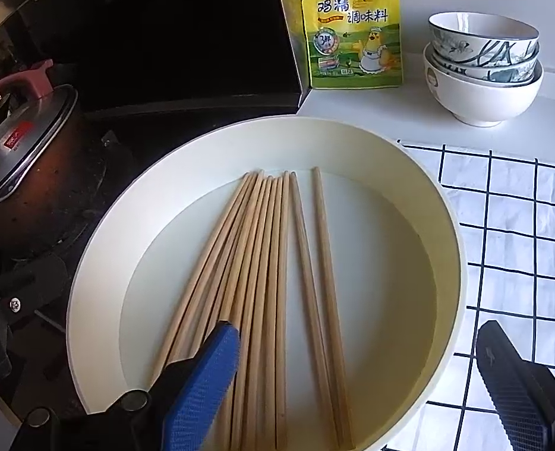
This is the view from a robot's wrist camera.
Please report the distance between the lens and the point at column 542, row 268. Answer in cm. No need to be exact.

24 centimetres

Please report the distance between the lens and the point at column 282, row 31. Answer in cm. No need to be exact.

39 centimetres

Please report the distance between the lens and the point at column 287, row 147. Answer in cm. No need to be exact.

33 centimetres

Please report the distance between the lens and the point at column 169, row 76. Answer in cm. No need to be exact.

51 centimetres

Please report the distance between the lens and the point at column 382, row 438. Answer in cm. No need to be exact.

14 centimetres

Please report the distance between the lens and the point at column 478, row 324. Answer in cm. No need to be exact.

23 centimetres

